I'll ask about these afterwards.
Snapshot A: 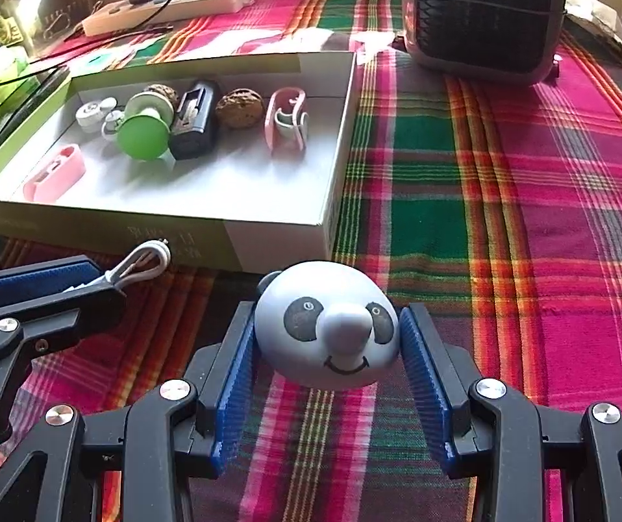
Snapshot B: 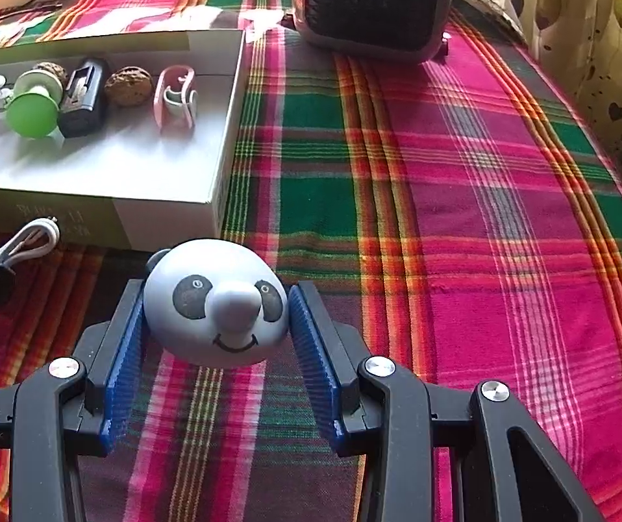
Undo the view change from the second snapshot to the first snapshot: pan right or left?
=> right
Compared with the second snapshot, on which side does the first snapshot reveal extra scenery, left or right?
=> left
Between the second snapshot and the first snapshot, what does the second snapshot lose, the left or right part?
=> left
